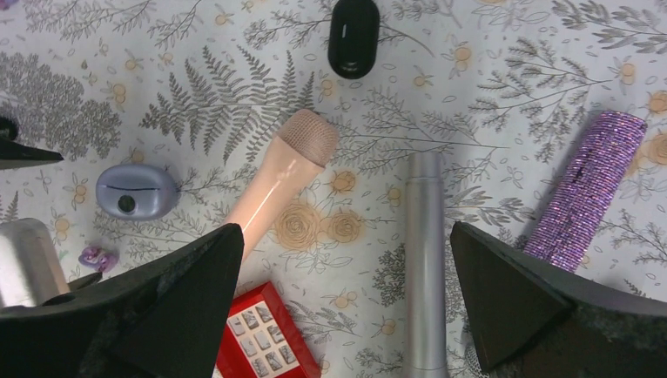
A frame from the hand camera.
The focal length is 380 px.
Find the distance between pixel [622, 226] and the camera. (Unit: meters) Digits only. 0.313
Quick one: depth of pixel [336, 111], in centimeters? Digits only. 32.2
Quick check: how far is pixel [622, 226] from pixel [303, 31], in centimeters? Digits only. 32.1
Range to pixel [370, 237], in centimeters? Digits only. 32.8
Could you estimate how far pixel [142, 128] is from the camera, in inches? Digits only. 13.2
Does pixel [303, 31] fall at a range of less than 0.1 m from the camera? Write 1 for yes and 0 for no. 0
